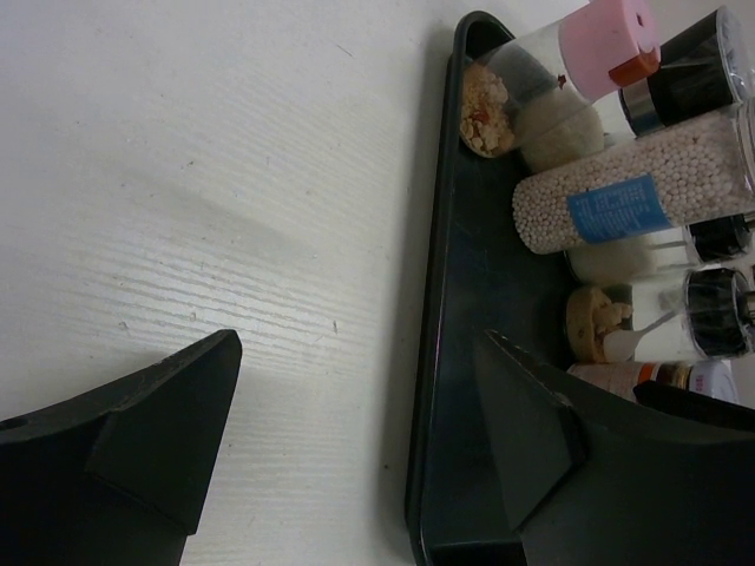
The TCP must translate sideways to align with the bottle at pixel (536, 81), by 10.0 cm to the right.
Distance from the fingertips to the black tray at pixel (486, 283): 16.9 cm.
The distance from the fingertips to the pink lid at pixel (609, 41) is 20.3 cm.
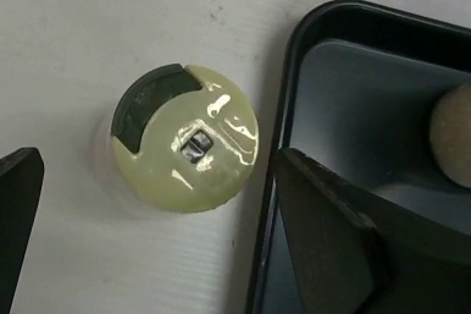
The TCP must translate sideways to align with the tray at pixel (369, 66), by 12.0 cm to the right.
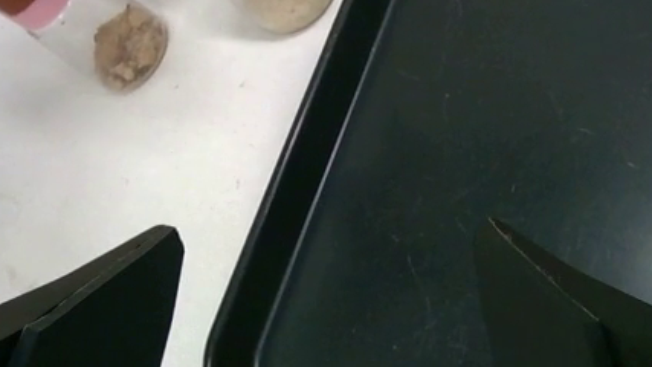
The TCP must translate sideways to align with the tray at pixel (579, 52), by 11.6 cm to the right.
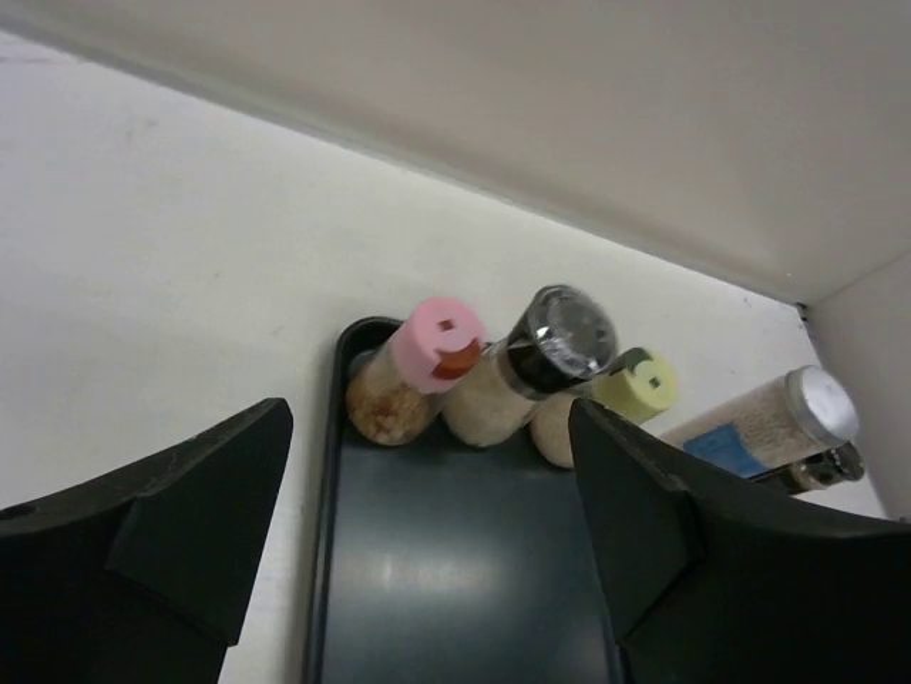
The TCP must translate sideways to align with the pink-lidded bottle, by 2.5 cm to the left.
